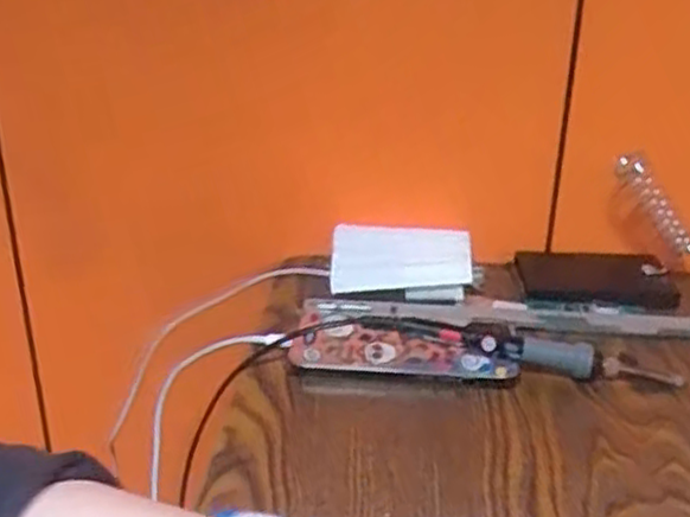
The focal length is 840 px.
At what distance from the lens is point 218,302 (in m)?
0.610

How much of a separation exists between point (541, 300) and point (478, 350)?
0.098 metres

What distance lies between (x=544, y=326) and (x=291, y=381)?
0.178 meters

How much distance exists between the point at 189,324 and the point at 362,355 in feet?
0.457

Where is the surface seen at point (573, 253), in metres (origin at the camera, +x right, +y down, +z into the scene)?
(0.179, -0.004, 0.652)

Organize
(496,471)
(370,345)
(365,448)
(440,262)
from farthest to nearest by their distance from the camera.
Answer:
(440,262) → (370,345) → (365,448) → (496,471)

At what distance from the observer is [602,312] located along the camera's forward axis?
1.864ft

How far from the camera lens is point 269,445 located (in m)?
0.489

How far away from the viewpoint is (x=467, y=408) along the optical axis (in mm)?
480

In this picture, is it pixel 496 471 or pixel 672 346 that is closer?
pixel 496 471

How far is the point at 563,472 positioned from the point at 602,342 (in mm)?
127

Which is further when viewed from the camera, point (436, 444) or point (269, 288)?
point (269, 288)

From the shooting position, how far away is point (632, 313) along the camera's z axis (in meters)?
0.569

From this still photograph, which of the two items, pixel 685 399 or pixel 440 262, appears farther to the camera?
pixel 440 262

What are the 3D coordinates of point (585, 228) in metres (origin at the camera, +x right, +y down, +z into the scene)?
(0.187, -0.023, 0.644)

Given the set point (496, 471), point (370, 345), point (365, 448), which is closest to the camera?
point (496, 471)

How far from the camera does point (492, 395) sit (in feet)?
1.612

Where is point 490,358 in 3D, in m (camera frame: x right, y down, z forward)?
(0.088, 0.061, 0.506)

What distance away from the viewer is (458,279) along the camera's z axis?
22.81 inches

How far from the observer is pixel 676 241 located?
1.928 feet

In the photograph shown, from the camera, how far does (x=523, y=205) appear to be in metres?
0.749

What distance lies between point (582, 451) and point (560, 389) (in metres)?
0.052

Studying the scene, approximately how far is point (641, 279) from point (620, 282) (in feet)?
0.051
